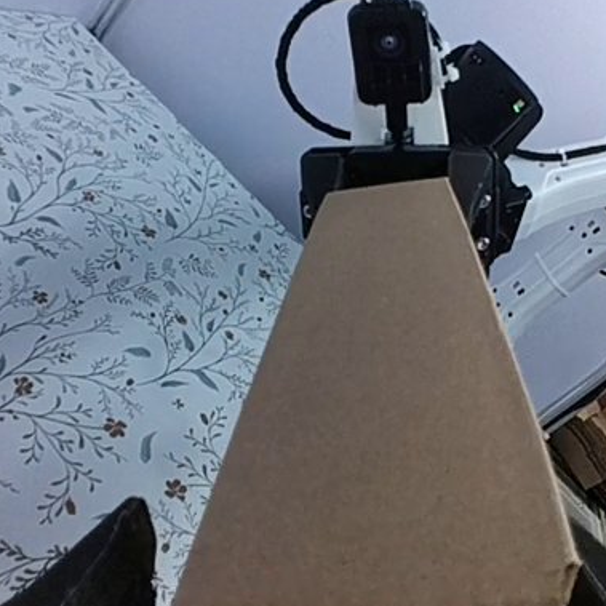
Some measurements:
- To get the floral cloth at column 59, row 282 out of the picture by the shortest sideways route, do I slide it right or left?
[A] right [B] left
- [B] left
- Would turning the camera to the right make the floral cloth at column 59, row 282 drift toward the edge of the frame?
[A] yes [B] no
- [A] yes
